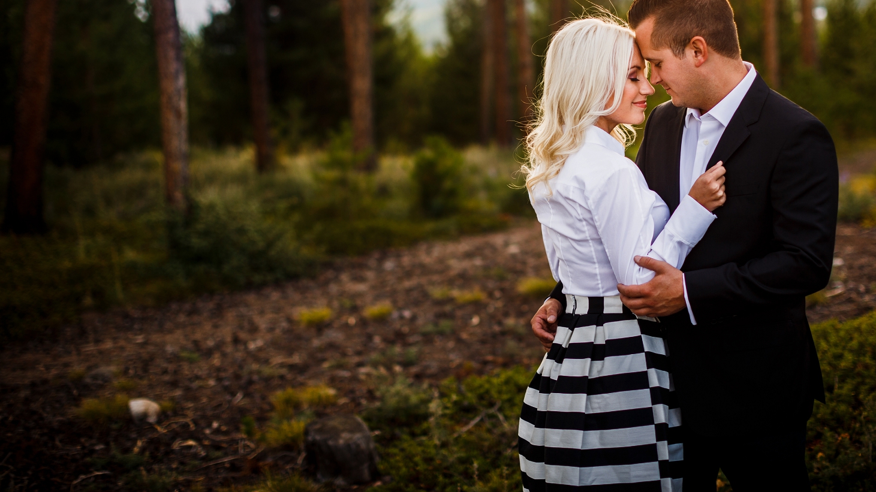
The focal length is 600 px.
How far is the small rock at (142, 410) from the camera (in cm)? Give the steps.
Edge pixels: (129, 410), (160, 410)
Actual size ≈ 23.5 cm
Apparent size = 160 - 129 = 31 px
Depth = focal length × actual size / apparent size = 600 × 23.5 / 31 = 454.8 cm
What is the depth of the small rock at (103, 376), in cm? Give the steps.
Edge pixels: (84, 378), (118, 372)
Actual size ≈ 29.4 cm
Apparent size = √((118 - 84)² + (378 - 372)²) = 35 px
Depth = focal length × actual size / apparent size = 600 × 29.4 / 35 = 504.0 cm
